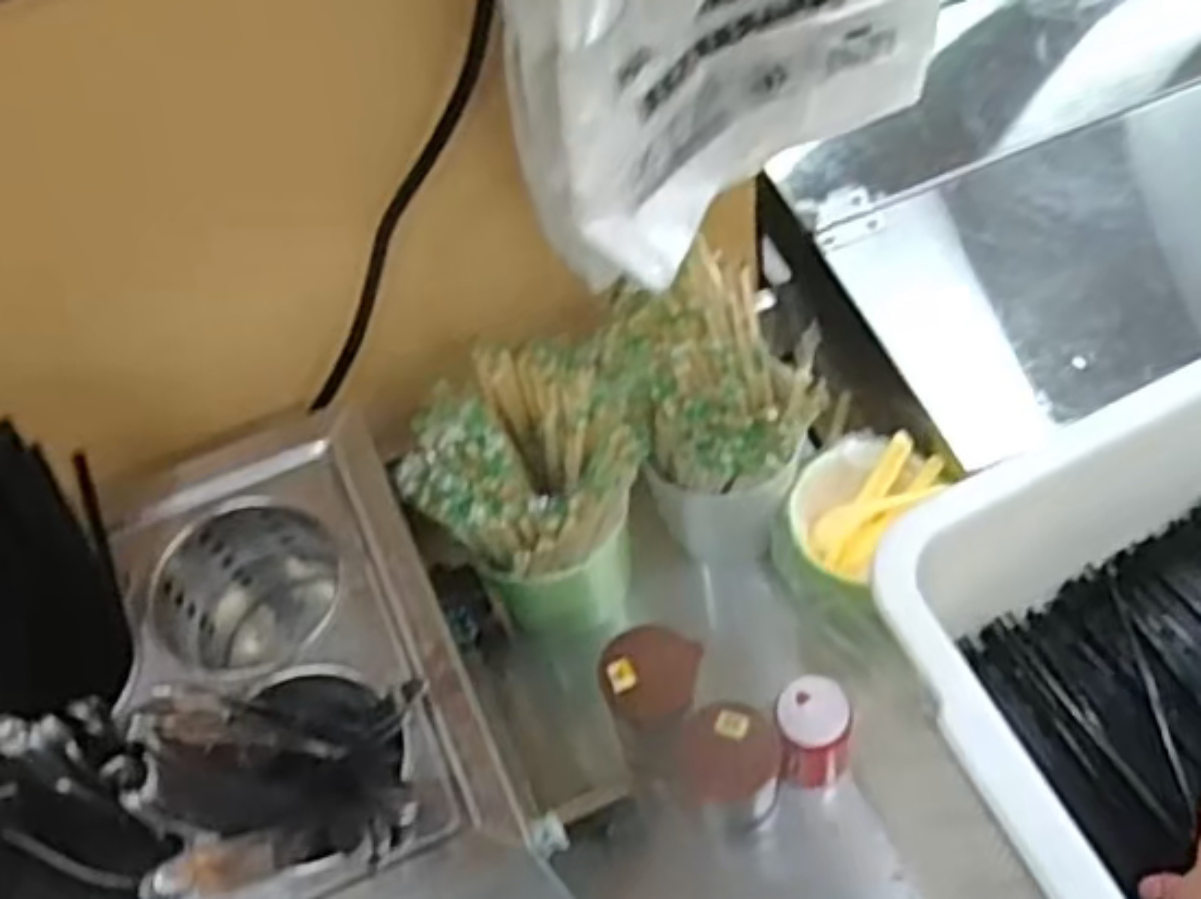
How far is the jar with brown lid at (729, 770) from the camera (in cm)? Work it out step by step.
Opposite edges: (733, 703), (733, 838)
Actual size ≈ 8.4 cm
Size in pixels = 838 − 703 = 135 px
Focal length ≈ 1220 px
Distance from the camera = focal length × actual size / size in pixels = 1220 × 8.4 / 135 = 75.9 cm
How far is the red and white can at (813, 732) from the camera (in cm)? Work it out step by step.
Opposite edges: (813, 674), (813, 789)
Actual size ≈ 7.3 cm
Size in pixels = 789 − 674 = 115 px
Distance from the camera = focal length × actual size / size in pixels = 1220 × 7.3 / 115 = 77.4 cm
